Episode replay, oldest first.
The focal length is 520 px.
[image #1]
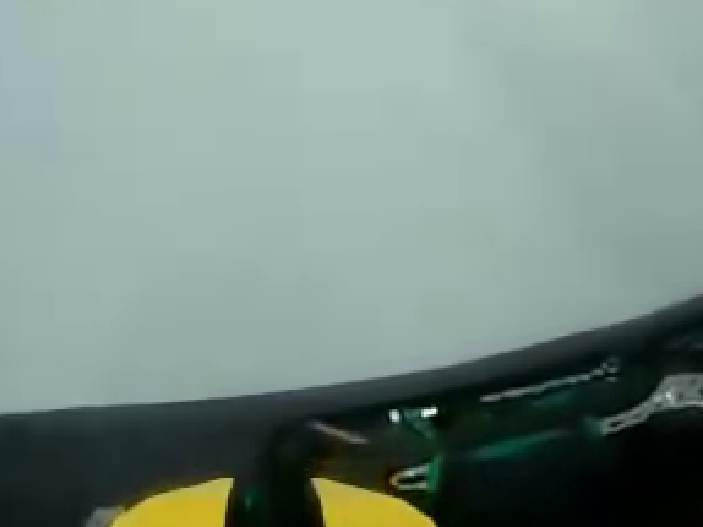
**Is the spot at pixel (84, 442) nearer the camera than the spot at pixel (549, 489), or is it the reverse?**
the spot at pixel (549, 489)

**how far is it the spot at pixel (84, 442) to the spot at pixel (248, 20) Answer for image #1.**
555 millimeters

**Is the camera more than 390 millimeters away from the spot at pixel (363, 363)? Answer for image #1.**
yes

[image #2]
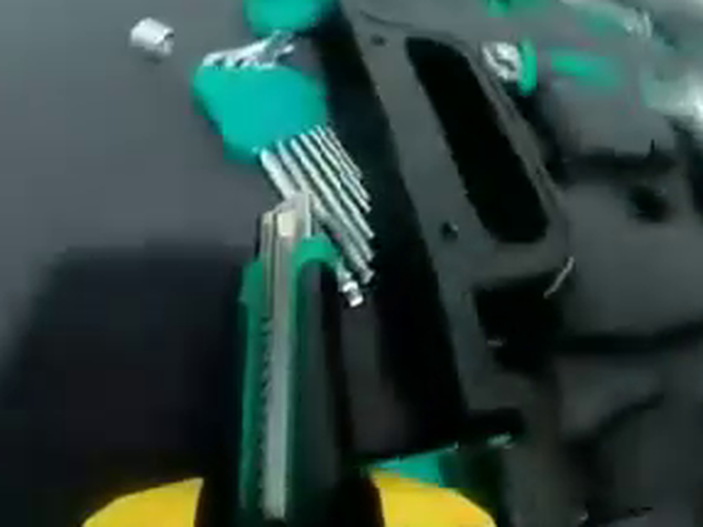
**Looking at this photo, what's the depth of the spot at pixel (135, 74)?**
200 millimeters

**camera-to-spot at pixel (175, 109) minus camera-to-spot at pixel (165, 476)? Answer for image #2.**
69 millimeters

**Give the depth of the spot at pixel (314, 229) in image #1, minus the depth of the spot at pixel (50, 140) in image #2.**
466 millimeters

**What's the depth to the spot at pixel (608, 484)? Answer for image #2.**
118 millimeters

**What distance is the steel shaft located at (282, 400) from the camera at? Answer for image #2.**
115 millimeters

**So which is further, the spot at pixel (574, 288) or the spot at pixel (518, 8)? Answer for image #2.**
the spot at pixel (518, 8)

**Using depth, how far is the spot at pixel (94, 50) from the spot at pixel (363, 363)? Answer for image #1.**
562 millimeters

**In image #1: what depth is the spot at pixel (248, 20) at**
636 millimeters

